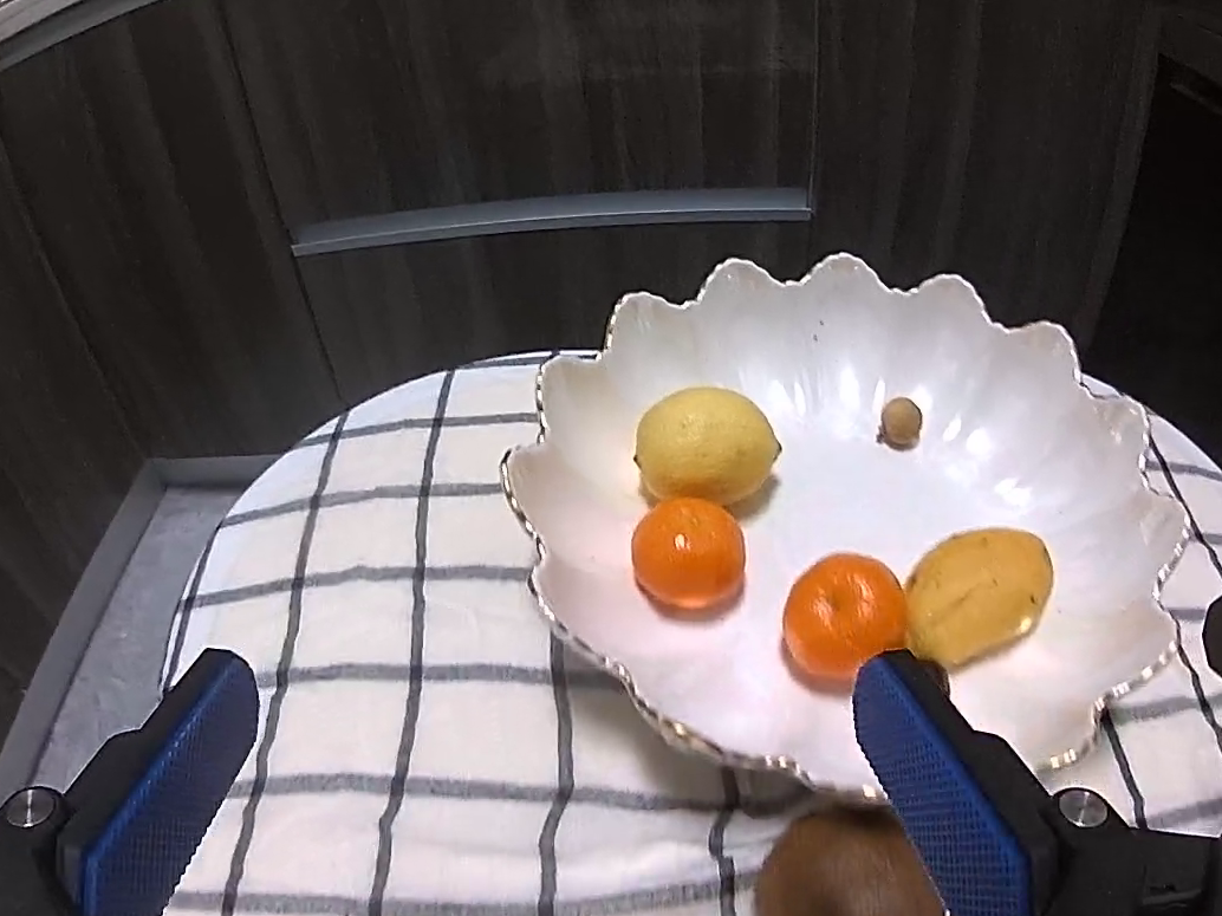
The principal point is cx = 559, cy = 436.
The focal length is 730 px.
[request] quick one: x, y, z of the lemon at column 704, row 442 from the camera in centimetres? axes x forward, y left, z up.
[reply] (29.6, -6.2, 0.2)
